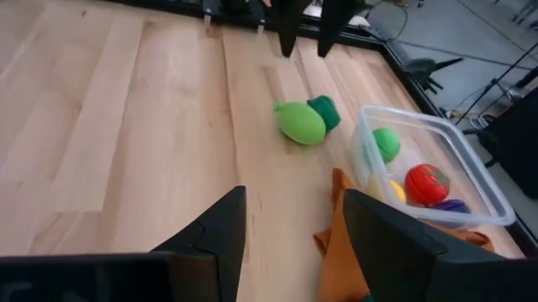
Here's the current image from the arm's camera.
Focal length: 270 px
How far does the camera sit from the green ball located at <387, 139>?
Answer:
37.4 cm
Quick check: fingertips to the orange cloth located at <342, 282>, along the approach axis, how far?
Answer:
9.7 cm
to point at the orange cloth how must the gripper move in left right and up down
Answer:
5.9 cm to the right; 14.4 cm down
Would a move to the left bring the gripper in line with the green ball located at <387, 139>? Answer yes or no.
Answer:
No
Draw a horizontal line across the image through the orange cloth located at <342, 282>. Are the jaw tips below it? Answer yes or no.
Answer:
No
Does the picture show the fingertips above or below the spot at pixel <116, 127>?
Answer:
Below
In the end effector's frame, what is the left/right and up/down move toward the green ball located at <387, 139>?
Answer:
15.5 cm to the right; 5.8 cm down
